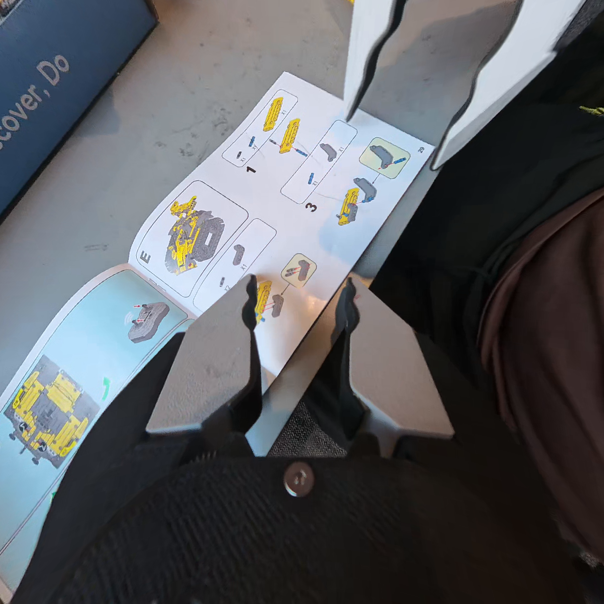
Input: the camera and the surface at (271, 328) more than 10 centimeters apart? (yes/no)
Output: Yes.
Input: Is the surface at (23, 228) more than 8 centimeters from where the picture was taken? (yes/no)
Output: Yes.
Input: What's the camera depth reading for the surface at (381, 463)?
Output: I'd estimate 5.2 centimeters.
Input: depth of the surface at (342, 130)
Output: 17.9 centimeters or so.
